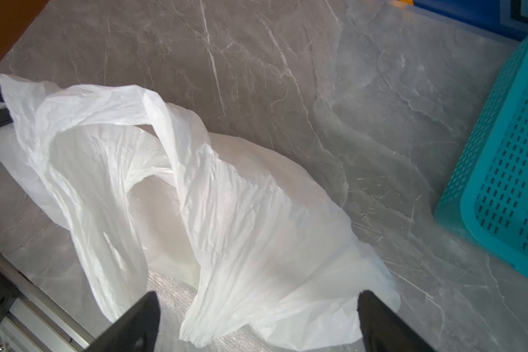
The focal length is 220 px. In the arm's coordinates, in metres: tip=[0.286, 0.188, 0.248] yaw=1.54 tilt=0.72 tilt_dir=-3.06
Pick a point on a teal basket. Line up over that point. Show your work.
Teal basket: at (506, 203)
Where the gripper would land: (272, 255)
Offset right in the image ≈ 0.332 m
Offset up in the image ≈ 0.066 m
Image right, in the arm's axes = (cos(yaw), sin(yaw)) = (cos(1.54), sin(1.54)) = (0.031, 1.000)
Image up, in the arm's axes = (-sin(yaw), cos(yaw)) = (-1.000, 0.031)
Move = offset right × image right + offset up × image up = 0.332 × (0.031, 1.000) + 0.066 × (-1.000, 0.031) = (-0.056, 0.334) m
Goal = tip + move = (0.286, 0.188) + (-0.056, 0.334) = (0.230, 0.522) m
Distance to move = √((-0.056)² + 0.334²) = 0.339 m
Lined up to begin with (within 0.02 m)? 0.339 ≥ 0.02, so no
